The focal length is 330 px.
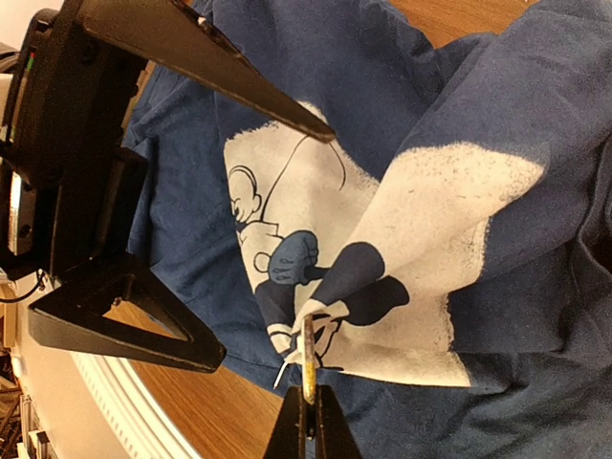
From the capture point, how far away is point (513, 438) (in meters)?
0.12

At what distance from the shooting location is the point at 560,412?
11.3cm

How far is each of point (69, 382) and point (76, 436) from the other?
111 millimetres

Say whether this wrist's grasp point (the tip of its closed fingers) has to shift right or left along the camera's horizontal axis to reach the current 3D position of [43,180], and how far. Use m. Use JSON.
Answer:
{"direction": "left", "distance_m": 0.086}

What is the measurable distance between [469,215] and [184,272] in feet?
0.70

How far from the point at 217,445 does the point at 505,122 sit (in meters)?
0.31

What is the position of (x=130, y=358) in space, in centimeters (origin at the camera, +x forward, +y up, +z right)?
(10.0, -4.8, -6.6)

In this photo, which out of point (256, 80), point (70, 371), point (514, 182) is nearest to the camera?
point (256, 80)

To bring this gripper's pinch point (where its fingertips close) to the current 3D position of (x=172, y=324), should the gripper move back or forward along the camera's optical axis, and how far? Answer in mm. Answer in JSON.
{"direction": "forward", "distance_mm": 30}

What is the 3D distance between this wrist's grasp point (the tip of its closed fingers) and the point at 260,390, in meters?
0.15

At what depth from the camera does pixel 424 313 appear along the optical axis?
0.14 m

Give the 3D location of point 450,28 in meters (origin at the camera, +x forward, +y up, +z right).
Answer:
(0.178, 0.135, 0.095)

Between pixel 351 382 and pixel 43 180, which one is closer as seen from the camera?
pixel 43 180

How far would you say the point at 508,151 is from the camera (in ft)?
0.32

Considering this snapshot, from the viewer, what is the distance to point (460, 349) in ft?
0.47

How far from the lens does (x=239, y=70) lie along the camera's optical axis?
0.235 feet

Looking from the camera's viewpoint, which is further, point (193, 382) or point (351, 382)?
point (193, 382)

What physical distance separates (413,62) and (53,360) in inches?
25.76

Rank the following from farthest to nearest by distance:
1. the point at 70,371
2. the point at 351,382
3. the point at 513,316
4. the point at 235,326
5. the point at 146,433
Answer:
the point at 70,371 > the point at 146,433 > the point at 235,326 > the point at 351,382 > the point at 513,316

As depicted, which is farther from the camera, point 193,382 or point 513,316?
point 193,382

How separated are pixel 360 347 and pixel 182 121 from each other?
0.24 meters

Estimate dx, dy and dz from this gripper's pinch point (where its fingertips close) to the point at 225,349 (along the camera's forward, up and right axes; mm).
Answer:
(29, 6, -36)

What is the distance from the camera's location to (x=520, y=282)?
13.2 centimetres

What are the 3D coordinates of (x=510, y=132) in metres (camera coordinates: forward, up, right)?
(0.100, 0.035, 0.073)

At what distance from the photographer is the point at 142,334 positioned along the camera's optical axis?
0.11m

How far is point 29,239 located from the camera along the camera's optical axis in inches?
3.55

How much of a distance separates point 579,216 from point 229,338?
0.753 ft
